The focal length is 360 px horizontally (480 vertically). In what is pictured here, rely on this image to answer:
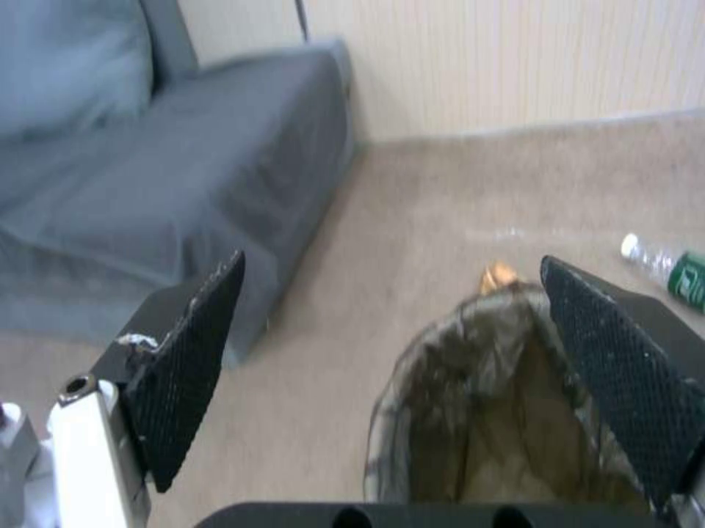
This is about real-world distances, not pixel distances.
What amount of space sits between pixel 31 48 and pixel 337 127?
0.97m

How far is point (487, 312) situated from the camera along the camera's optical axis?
0.34 metres

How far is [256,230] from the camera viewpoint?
686 mm

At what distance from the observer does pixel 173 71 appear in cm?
123.7

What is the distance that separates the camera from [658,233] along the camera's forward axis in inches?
27.28

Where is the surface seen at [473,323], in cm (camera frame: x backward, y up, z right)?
(-33.9, -3.8, 11.1)

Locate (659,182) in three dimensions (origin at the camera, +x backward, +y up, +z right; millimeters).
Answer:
(-785, 140, 661)

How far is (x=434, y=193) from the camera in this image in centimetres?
97.5

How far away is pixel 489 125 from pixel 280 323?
787 millimetres

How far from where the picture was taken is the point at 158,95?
1.15 meters

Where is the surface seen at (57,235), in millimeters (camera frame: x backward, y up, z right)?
(-652, 47, -540)

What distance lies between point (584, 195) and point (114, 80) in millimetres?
1291

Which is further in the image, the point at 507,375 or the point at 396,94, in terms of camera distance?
the point at 396,94

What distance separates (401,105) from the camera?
1.18 metres

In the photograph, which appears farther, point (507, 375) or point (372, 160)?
point (372, 160)

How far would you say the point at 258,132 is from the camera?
740 millimetres

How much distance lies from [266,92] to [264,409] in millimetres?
570

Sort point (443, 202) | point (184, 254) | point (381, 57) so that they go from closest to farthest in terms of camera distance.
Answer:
point (184, 254) < point (443, 202) < point (381, 57)

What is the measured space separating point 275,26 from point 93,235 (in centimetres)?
79.7

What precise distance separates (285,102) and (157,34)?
0.67 metres

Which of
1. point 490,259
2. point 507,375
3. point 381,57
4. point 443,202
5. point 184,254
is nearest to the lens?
point 507,375

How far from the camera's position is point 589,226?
0.75m
